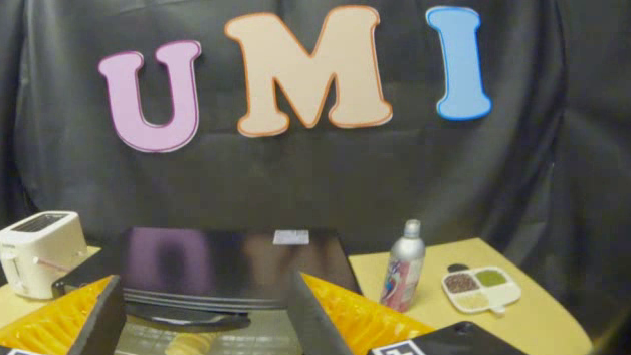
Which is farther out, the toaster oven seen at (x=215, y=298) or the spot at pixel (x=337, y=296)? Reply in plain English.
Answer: Of the toaster oven seen at (x=215, y=298) and the spot at pixel (x=337, y=296), the one sitting further away is the toaster oven seen at (x=215, y=298).
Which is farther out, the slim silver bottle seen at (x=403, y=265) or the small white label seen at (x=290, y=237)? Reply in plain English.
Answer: Of the slim silver bottle seen at (x=403, y=265) and the small white label seen at (x=290, y=237), the one sitting further away is the slim silver bottle.
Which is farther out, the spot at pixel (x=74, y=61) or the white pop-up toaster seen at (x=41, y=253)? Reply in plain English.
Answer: Of the spot at pixel (x=74, y=61) and the white pop-up toaster seen at (x=41, y=253), the one sitting further away is the spot at pixel (x=74, y=61).
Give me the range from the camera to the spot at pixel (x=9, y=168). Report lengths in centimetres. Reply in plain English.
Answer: Measured from the camera, the spot at pixel (x=9, y=168) is 68.0 cm away.
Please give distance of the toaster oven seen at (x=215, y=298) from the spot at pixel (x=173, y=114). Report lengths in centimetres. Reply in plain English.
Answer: From the toaster oven seen at (x=215, y=298) to the spot at pixel (x=173, y=114) it is 60.2 cm.
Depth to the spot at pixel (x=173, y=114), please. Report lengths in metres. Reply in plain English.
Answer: The camera sees the spot at pixel (x=173, y=114) at a depth of 0.737 m.
